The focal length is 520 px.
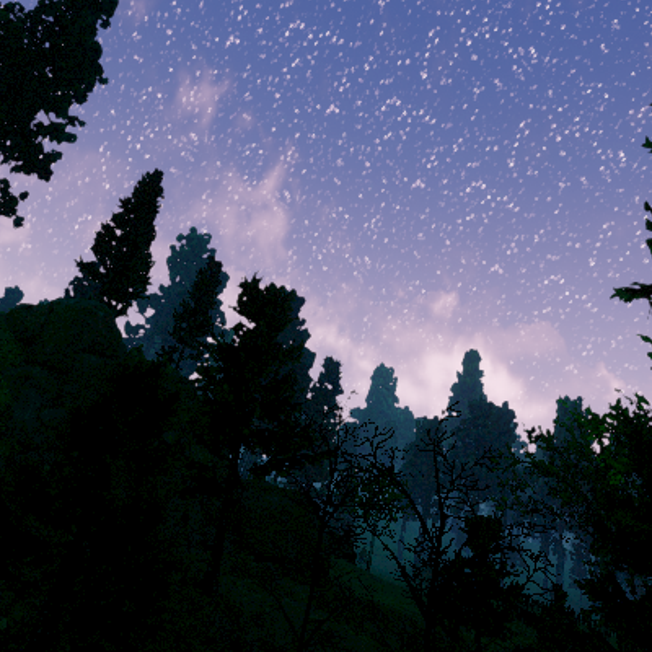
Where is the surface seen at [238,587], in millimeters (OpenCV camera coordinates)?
(-3761, 10915, 22674)

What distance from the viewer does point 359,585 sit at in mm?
42909

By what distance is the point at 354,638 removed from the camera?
77.8ft

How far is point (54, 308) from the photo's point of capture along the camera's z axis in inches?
1219

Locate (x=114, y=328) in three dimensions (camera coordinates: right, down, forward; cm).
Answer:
(-1297, 7, 3131)

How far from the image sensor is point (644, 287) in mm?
10255

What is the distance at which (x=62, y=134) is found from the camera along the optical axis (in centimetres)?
4980

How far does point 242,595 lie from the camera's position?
2145cm

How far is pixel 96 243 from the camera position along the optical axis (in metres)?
40.3

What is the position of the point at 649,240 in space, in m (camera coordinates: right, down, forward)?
(6.49, -1.77, 10.77)

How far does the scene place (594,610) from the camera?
45.5 feet

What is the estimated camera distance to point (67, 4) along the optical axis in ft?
166
